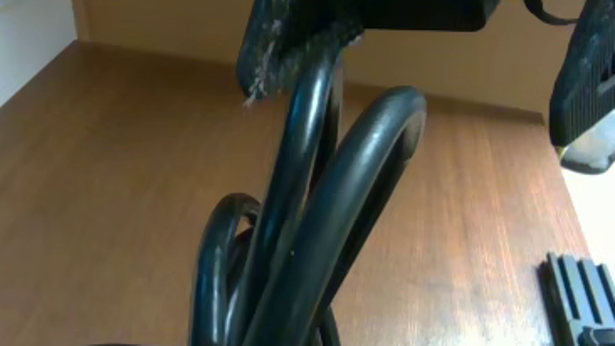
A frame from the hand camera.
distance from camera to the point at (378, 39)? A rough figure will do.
about 893 millimetres
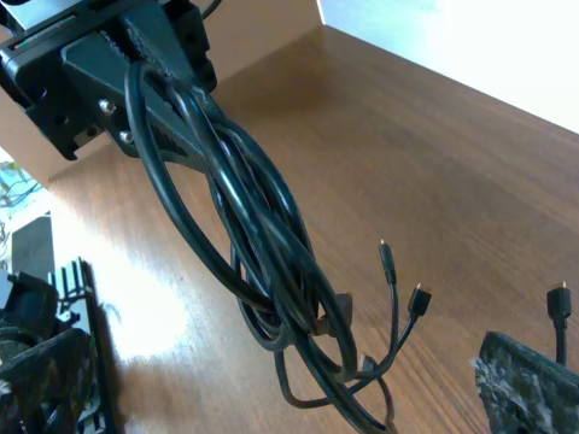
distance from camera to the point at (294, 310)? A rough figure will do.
about 125 millimetres
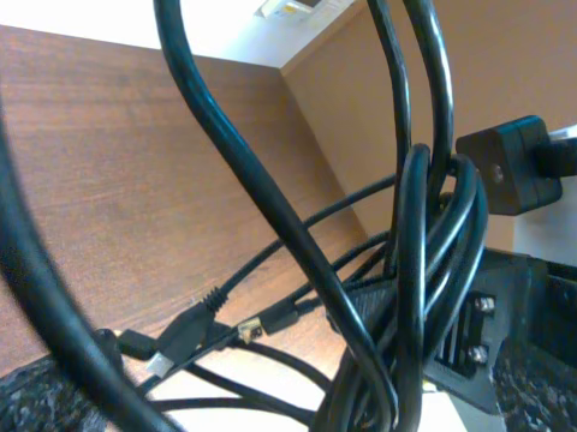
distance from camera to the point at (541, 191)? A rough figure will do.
about 165 millimetres
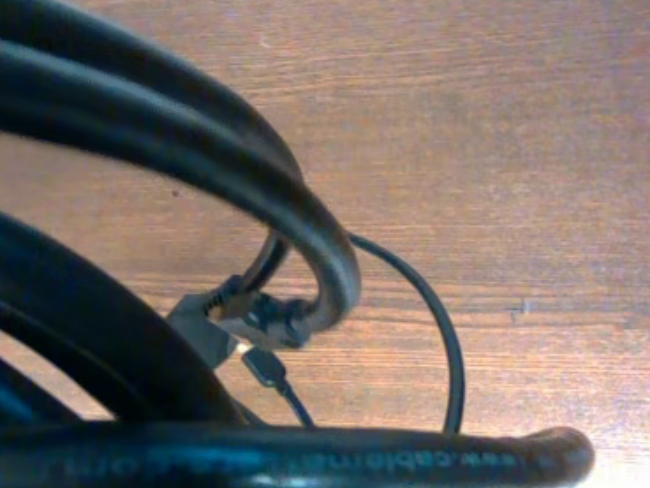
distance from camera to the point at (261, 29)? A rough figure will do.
about 452 millimetres
